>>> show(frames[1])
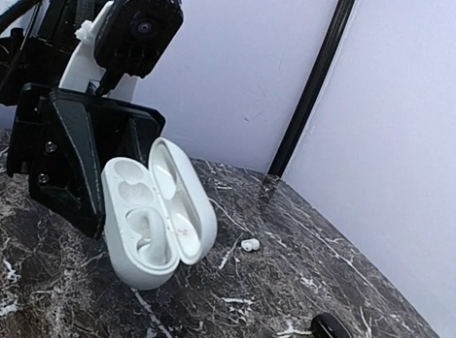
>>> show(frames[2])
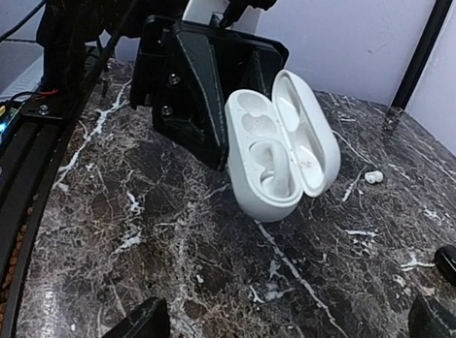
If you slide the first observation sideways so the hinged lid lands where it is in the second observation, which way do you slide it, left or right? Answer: right
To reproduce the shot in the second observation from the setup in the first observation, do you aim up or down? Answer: down
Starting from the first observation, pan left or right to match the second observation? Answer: left
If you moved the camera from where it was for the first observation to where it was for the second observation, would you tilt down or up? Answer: down
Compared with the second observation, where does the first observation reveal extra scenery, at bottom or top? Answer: top
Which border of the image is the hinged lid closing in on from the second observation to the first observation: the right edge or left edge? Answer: left edge
